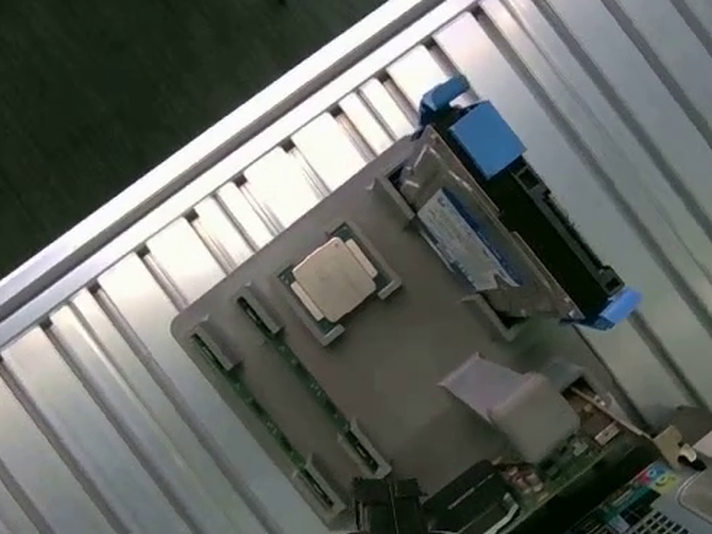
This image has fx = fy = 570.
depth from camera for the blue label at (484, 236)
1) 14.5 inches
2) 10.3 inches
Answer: 2)
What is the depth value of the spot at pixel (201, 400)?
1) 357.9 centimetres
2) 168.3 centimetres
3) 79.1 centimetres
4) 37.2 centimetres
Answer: 4)
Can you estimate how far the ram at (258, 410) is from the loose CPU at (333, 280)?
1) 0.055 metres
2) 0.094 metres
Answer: 2)
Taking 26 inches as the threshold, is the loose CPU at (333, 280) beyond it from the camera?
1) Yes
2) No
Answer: 2)
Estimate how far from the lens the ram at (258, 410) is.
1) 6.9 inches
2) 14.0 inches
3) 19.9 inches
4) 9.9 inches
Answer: 2)
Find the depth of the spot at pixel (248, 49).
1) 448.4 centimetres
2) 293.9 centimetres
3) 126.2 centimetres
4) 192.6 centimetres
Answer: 3)
